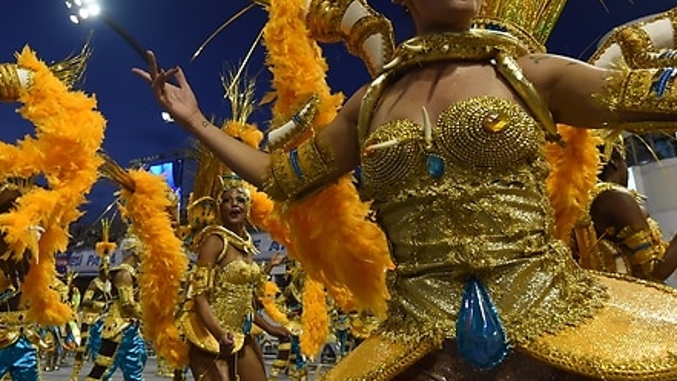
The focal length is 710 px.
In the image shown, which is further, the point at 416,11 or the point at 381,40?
the point at 381,40

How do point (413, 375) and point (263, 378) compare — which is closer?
point (413, 375)

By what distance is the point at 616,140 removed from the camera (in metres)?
3.29

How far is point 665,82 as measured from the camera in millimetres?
1506

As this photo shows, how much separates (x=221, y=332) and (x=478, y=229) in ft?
10.4

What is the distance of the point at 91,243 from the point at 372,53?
66.4 ft

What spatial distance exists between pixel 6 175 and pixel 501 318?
2424 mm

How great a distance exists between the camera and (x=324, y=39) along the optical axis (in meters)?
2.57

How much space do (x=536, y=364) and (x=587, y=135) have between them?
1394 millimetres

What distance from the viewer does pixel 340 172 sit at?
6.51ft

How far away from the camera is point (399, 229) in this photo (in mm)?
1663

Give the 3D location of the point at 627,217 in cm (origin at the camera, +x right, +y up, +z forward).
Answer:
(133, -12, 337)

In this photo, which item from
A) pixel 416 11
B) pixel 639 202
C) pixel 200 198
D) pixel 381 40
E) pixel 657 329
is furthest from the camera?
pixel 200 198

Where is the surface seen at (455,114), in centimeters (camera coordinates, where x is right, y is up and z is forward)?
(26, 17, 160)

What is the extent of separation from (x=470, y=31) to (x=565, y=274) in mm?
632

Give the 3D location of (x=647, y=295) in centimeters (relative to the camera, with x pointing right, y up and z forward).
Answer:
(65, -22, 155)

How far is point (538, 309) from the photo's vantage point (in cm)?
148

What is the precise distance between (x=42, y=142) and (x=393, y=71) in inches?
78.3

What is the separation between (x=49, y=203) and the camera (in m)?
3.02

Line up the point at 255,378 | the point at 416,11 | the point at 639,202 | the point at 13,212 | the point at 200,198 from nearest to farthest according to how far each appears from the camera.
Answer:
the point at 416,11
the point at 13,212
the point at 639,202
the point at 255,378
the point at 200,198

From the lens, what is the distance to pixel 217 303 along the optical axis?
4.85m

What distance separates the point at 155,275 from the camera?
202 inches
